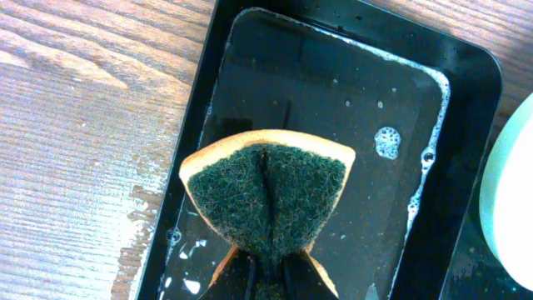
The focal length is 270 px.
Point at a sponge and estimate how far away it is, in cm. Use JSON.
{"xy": [265, 178], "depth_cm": 8.4}
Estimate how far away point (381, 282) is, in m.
0.210
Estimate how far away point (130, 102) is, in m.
0.178
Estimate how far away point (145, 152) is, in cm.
18.1
